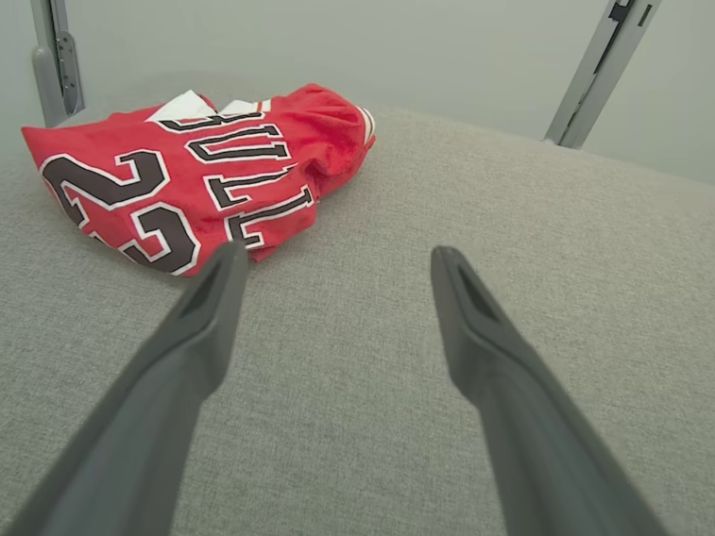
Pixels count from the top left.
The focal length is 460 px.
Input: Let me know whether the spot at <373, 209> is farther from the camera than 20 cm. Reply YES or NO.
Output: YES
Input: Give me the range from the camera to the jersey seen at <193, 175>. In centimeters, please. Digits only.
Output: 25
Input: How distant is the spot at <451, 267> from the spot at <138, 52>? In centimeters, please. Digits only.
Output: 99
